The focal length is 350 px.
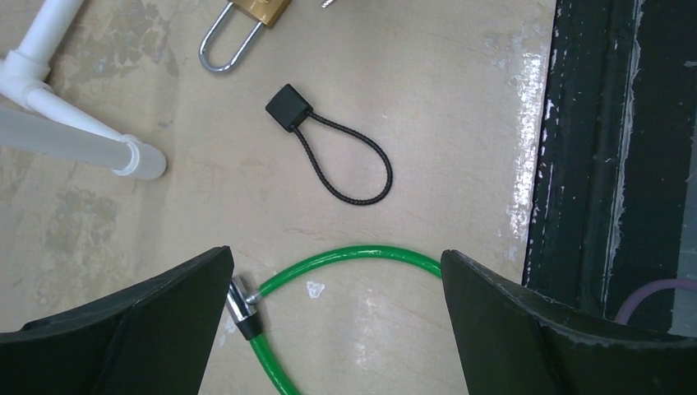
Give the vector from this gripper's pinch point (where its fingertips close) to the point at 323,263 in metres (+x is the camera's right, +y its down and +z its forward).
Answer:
(-0.020, 0.032, 0.170)

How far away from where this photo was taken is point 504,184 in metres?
0.309

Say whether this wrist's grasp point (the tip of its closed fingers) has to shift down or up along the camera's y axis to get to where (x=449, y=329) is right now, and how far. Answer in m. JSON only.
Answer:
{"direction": "down", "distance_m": 0.088}

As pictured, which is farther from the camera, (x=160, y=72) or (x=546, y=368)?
(x=160, y=72)

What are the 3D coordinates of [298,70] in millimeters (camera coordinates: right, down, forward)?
(-55, -128, 348)

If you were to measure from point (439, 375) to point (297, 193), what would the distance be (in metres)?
0.206

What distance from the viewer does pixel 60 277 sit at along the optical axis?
374mm

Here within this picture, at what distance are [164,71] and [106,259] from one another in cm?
20.8

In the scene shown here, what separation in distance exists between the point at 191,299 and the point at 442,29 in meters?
0.320

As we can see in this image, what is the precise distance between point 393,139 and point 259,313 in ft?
0.682

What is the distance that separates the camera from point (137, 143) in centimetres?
32.5

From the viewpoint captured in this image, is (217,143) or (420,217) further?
(217,143)

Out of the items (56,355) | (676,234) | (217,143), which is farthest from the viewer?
(217,143)

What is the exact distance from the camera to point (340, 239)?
12.95 inches

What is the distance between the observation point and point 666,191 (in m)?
0.282

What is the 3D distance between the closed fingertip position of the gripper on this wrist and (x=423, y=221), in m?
0.184

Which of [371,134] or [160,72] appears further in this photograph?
[160,72]

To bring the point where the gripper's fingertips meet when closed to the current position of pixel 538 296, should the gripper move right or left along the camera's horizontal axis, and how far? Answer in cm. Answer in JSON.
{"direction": "right", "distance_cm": 5.9}

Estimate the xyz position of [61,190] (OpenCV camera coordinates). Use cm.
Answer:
(-32.1, -1.1, 38.3)

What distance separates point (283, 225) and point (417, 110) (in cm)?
16.6

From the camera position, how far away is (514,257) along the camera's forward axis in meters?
0.303

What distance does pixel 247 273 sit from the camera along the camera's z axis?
341mm

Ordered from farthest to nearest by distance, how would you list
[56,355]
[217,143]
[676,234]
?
[217,143], [676,234], [56,355]

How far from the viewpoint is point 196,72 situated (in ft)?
1.203

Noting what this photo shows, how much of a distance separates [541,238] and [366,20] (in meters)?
0.256

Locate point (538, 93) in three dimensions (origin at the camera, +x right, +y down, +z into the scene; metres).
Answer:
(0.164, -0.095, 0.310)

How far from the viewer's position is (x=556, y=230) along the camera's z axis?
0.973 feet
